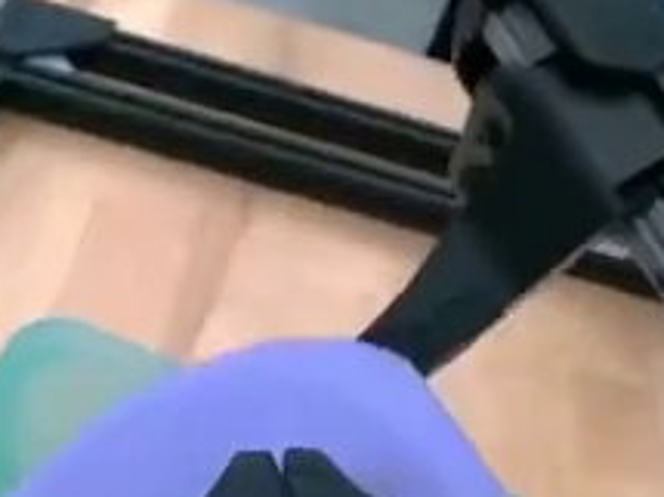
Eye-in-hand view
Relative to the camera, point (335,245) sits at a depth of 44.9 cm.
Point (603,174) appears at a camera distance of 15.8 cm.
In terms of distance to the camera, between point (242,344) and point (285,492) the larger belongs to point (242,344).
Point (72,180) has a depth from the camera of 41.3 cm.
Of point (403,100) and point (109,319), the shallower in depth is point (109,319).
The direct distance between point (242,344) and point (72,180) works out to 10.2 cm.
